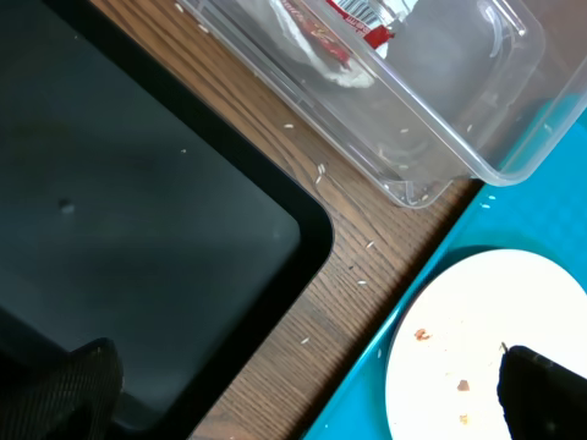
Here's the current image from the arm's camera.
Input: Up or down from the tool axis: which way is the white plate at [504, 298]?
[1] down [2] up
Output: 1
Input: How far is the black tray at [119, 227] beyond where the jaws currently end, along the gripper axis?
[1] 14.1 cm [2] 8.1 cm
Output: 1
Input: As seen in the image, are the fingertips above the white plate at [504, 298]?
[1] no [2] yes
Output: 1
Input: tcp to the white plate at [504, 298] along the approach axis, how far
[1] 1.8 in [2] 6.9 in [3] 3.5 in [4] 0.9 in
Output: 2
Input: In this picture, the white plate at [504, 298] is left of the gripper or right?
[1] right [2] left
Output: 1
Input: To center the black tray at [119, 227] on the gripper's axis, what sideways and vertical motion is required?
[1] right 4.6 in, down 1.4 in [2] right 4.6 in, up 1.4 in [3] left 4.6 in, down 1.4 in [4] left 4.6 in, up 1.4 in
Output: 3
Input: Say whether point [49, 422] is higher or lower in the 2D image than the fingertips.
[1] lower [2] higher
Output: 1
